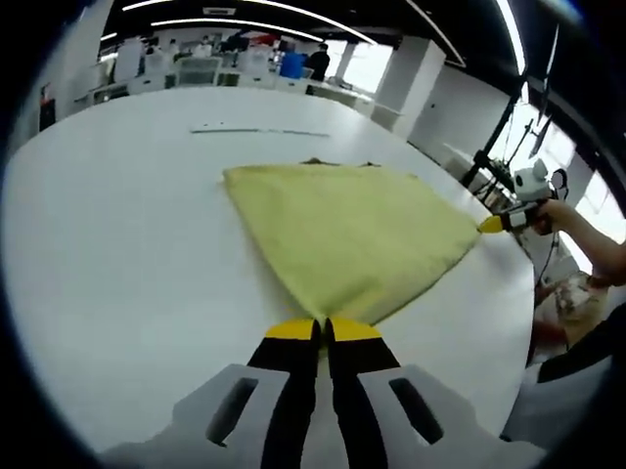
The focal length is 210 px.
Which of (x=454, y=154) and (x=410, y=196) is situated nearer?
(x=410, y=196)

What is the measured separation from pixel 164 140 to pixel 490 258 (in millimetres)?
592

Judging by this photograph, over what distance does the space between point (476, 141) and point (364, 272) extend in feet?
16.257

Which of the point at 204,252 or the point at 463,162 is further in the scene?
the point at 463,162

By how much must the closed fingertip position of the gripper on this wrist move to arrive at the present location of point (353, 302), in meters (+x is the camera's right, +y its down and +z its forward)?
(0.024, -0.001, 0.011)

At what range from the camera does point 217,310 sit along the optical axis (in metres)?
0.114

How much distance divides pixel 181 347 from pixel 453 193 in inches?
23.10

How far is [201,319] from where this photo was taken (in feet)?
0.344

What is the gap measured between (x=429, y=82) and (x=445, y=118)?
0.955 meters

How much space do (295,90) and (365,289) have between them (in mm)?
2498

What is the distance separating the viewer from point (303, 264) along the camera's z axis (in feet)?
0.476

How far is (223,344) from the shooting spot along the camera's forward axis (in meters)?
0.100

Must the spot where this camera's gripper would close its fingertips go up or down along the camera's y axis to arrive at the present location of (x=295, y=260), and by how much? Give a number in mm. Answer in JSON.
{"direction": "up", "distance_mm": 29}

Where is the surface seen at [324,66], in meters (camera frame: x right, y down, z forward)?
(0.050, -3.410, 3.360)

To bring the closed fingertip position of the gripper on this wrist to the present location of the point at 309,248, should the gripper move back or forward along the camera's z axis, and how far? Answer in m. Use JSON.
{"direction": "forward", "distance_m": 0.033}

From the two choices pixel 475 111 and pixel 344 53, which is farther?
pixel 344 53

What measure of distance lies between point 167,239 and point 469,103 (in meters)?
5.331

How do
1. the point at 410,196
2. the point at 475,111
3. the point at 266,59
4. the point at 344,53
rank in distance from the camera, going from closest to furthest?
the point at 410,196
the point at 266,59
the point at 475,111
the point at 344,53

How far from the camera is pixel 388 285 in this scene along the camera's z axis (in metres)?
0.156

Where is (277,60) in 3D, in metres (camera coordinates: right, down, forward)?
(-1.128, -4.298, 3.855)

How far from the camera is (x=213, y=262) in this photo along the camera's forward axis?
0.137 metres

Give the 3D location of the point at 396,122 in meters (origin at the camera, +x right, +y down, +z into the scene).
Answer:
(1.522, -2.182, 3.628)

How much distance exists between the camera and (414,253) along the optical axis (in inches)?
7.67

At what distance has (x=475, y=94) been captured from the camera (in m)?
2.875

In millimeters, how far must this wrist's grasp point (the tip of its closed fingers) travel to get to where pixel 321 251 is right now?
48

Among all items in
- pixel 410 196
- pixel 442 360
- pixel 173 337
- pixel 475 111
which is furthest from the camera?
pixel 475 111

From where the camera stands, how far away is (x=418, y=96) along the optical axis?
334.0 cm
